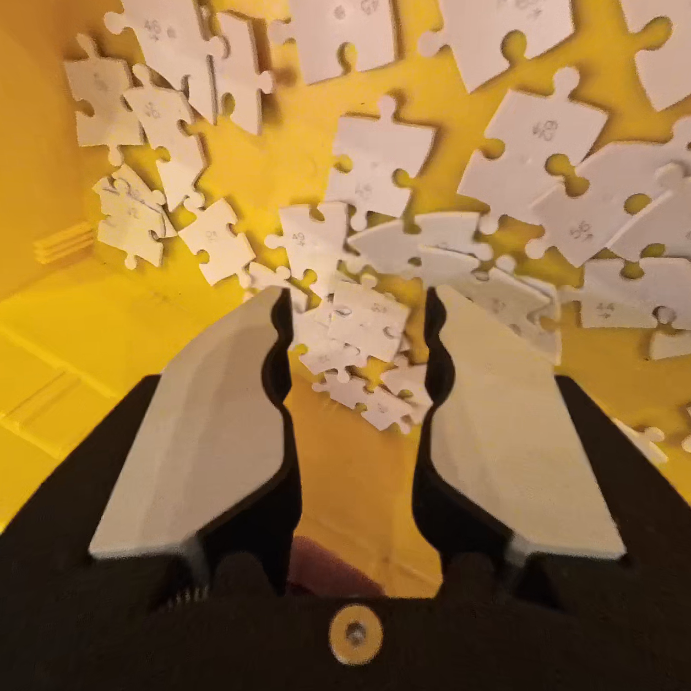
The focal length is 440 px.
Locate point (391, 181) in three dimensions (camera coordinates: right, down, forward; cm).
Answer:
(1.3, -4.8, 12.6)

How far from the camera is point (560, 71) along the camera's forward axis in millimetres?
93

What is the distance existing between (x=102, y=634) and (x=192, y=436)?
31 millimetres

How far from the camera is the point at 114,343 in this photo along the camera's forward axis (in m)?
0.183

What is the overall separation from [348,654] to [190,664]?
1.7 cm

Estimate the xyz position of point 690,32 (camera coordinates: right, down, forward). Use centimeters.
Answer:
(6.9, -6.3, 8.3)

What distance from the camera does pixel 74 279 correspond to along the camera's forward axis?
0.193 metres

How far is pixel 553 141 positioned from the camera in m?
0.104

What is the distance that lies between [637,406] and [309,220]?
4.83 inches

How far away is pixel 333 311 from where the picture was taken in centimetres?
16.4

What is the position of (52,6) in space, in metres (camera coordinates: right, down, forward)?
(-0.087, -0.101, 0.130)

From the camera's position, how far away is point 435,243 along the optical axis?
0.434 ft

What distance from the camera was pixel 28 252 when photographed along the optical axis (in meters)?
0.174

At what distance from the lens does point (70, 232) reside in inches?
7.24

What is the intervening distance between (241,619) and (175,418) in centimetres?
4.1

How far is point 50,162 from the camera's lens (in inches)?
6.26
